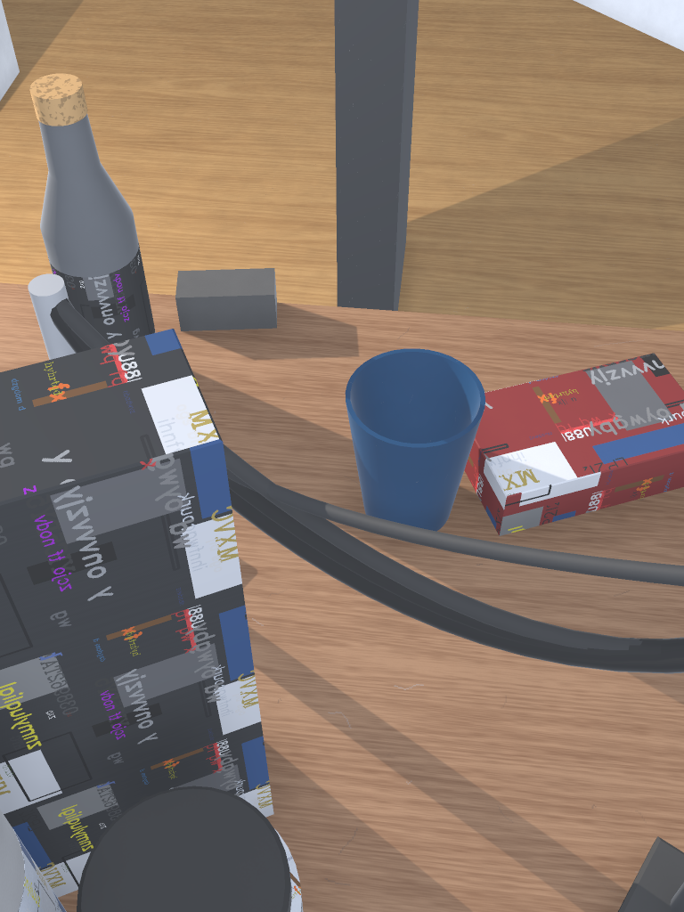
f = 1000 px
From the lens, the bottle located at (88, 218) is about 24.6 inches away.
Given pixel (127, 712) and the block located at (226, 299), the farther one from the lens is the block located at (226, 299).
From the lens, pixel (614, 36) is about 113.9 inches away.
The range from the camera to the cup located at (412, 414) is 25.6 inches.
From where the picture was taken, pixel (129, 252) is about 25.8 inches away.
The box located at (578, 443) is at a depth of 25.6 inches.
